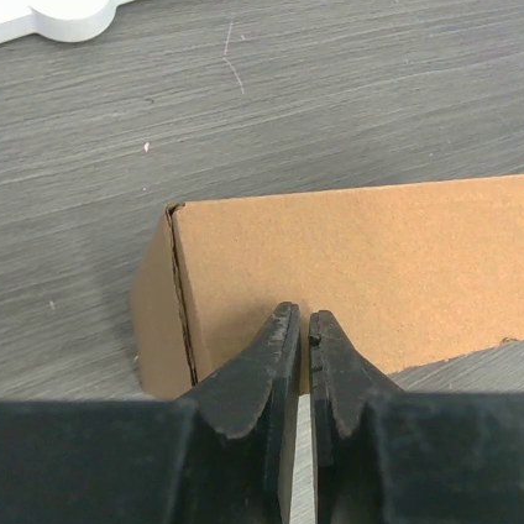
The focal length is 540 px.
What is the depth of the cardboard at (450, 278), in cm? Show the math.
Actual span ≈ 6.0 cm
Opposite edges: (439, 183), (459, 355)
Apparent span = sqrt((459 - 439)^2 + (355 - 183)^2) = 173 px
Distance = focal length * actual span / apparent span = 540 * 6.0 / 173 = 18.7 cm
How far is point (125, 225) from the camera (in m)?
0.325
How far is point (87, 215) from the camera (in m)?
0.318
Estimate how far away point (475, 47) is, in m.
0.464
